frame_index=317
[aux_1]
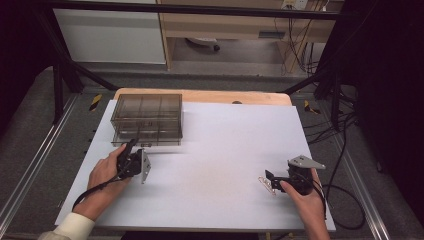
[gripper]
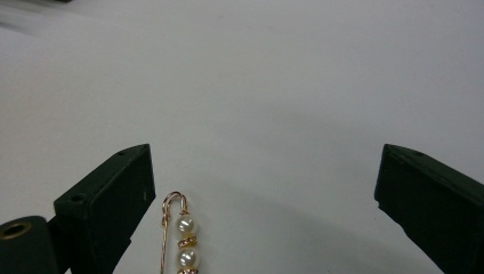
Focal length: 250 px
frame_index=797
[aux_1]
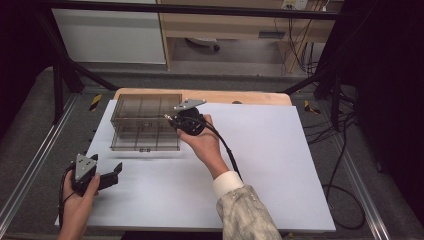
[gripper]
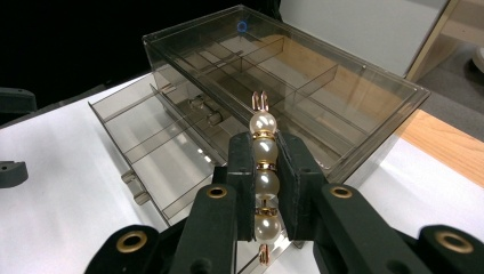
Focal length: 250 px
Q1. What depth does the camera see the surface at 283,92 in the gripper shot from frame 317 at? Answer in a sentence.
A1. Looking through the camera, the surface at 283,92 in the gripper shot from frame 317 is about 7.6 inches away.

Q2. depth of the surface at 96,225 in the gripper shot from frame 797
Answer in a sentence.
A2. The photo places the surface at 96,225 in the gripper shot from frame 797 at a depth of 9.0 inches.

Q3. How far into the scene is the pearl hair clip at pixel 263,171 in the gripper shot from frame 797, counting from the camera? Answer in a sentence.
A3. The camera's distance to the pearl hair clip at pixel 263,171 in the gripper shot from frame 797 comes out to 3.6 inches.

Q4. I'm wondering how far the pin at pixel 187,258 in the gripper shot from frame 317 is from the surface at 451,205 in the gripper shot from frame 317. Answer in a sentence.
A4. distance from the surface at 451,205 in the gripper shot from frame 317 to the pin at pixel 187,258 in the gripper shot from frame 317 is roughly 4.3 inches

